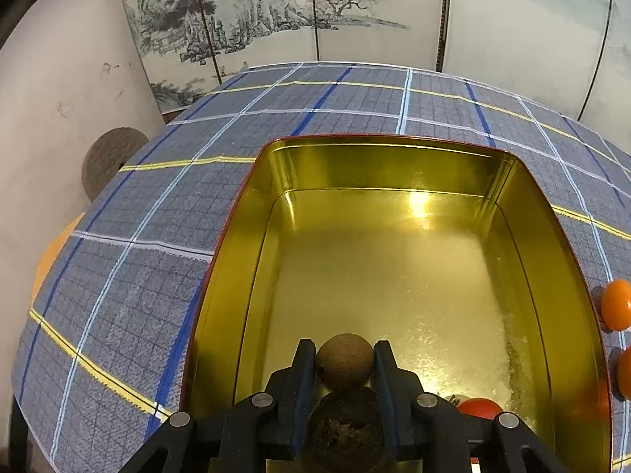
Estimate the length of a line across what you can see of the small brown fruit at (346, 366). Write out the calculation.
True span ≈ 2.3 cm
Opposite edges: (340, 333), (350, 388)
Apparent span = √((350 - 340)² + (388 - 333)²) = 56 px
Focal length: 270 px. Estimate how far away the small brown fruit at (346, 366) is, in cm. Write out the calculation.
Distance from the camera = focal length × true span / apparent span = 270 × 2.3 / 56 = 11.1 cm
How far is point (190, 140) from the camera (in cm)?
27.0
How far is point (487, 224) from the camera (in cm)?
18.0
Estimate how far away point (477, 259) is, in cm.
16.4
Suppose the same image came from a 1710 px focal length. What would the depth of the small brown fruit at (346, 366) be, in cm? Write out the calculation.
Distance from the camera = focal length × true span / apparent span = 1710 × 2.3 / 56 = 70.2 cm
